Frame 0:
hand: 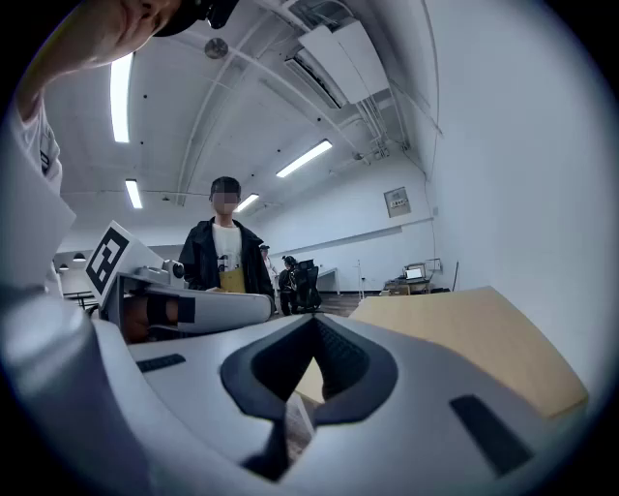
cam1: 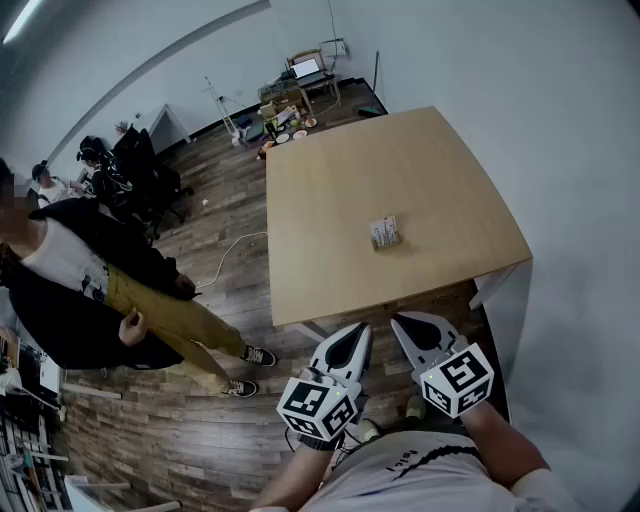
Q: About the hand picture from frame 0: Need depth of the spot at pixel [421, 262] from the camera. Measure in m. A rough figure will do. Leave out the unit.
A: 2.5
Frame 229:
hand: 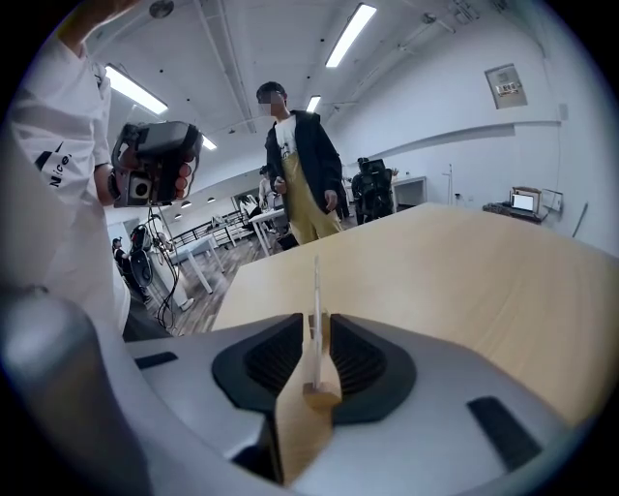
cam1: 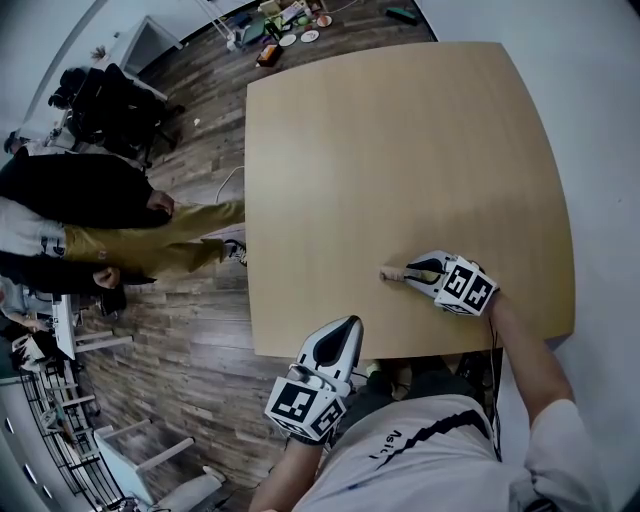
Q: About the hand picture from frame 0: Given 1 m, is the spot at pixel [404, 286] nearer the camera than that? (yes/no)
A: No
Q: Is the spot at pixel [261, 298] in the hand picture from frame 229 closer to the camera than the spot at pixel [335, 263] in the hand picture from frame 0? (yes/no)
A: Yes
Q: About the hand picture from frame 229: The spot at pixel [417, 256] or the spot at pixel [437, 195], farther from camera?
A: spot at pixel [437, 195]
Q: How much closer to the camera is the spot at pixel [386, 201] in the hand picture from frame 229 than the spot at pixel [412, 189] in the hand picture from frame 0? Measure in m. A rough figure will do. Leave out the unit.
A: 0.4
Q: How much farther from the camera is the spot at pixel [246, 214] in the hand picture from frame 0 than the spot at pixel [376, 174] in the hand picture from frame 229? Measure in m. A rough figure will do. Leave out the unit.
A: 3.4
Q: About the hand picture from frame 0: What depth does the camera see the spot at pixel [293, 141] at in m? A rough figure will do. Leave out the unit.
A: 2.5
